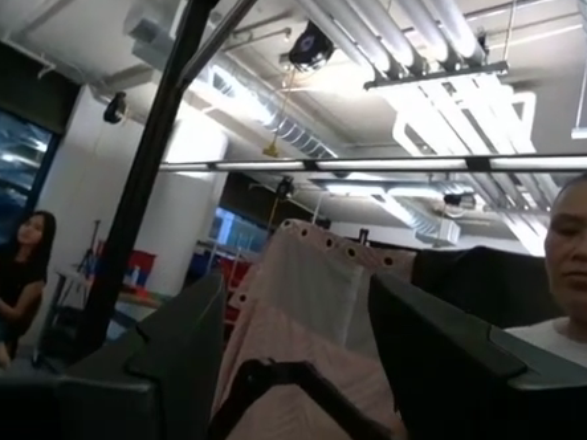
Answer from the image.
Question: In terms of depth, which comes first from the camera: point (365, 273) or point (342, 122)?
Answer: point (365, 273)

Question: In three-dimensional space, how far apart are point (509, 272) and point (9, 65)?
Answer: around 3.46 metres

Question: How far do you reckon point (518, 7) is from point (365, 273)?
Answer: around 1.29 metres

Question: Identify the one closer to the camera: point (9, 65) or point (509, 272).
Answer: point (509, 272)

